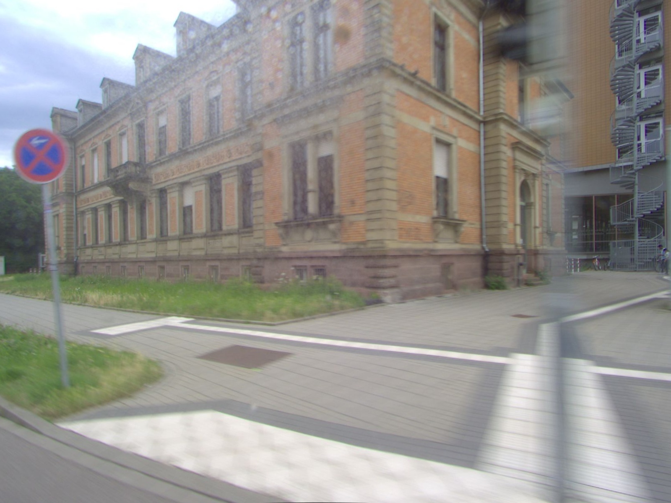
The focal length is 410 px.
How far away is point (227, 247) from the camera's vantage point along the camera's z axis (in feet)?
59.1

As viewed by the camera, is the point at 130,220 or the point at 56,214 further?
the point at 56,214

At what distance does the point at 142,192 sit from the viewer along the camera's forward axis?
2394cm

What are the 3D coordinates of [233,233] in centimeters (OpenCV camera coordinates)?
(-444, -76, 1768)

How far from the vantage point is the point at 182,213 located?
21131 mm

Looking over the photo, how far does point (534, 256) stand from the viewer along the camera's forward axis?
19488 mm

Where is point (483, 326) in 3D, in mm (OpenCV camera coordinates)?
(2898, 1428, 8224)

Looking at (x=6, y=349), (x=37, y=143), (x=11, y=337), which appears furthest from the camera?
(x=11, y=337)

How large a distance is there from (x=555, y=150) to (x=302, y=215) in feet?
41.1

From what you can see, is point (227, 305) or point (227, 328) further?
point (227, 305)

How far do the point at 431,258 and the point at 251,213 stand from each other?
8.40 metres

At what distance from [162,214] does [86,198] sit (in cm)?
1185

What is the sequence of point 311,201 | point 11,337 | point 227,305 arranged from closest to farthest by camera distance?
point 11,337
point 227,305
point 311,201

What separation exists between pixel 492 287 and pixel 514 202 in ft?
12.9

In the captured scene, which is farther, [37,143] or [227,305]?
[227,305]

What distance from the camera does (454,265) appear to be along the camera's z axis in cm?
1488

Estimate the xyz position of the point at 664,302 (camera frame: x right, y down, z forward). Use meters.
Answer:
(9.14, 1.37, 11.93)

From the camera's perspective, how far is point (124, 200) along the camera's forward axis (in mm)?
26334

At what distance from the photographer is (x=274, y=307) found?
941cm

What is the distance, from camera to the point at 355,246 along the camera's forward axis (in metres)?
12.4

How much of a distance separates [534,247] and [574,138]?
60.7 feet

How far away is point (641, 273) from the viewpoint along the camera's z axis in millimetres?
27246

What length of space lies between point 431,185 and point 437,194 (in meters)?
1.00
